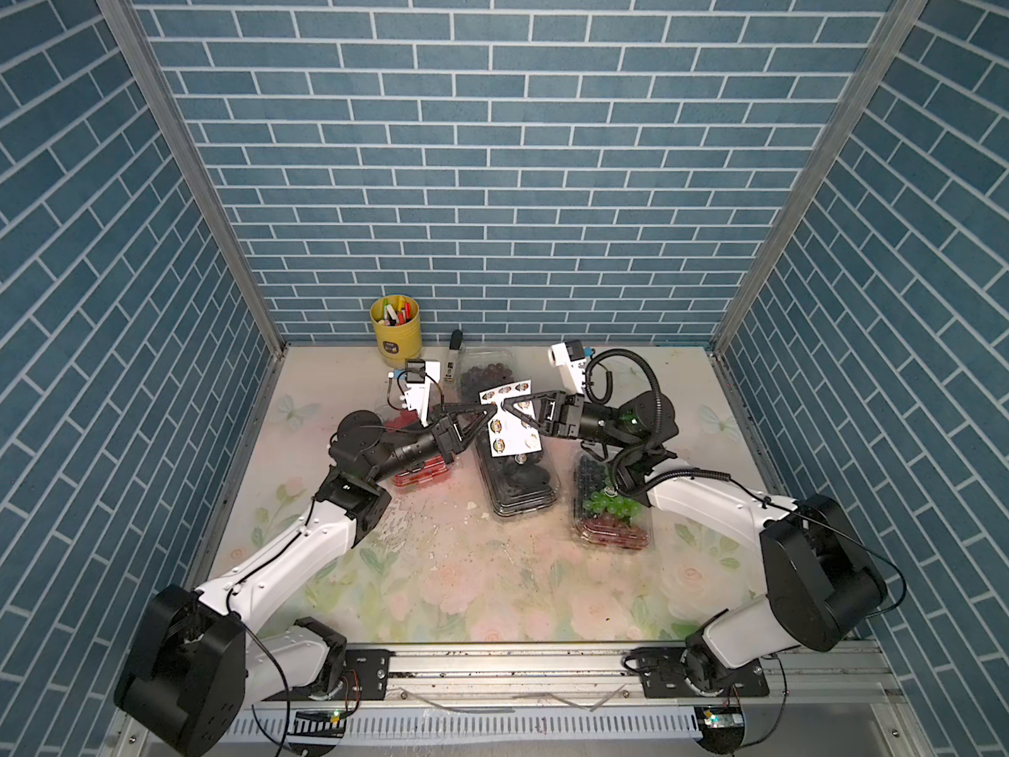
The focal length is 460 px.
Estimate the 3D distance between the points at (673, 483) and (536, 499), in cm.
31.1
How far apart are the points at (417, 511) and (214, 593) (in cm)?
51.3
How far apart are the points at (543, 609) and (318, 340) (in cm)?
88.8
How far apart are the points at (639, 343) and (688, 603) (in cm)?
68.1
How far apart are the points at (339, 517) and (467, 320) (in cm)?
74.3
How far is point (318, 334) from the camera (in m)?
1.257
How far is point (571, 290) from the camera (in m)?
1.145
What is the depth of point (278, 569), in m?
0.482
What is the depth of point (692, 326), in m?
1.220
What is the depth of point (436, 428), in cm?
61.8
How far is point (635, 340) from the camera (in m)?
1.277
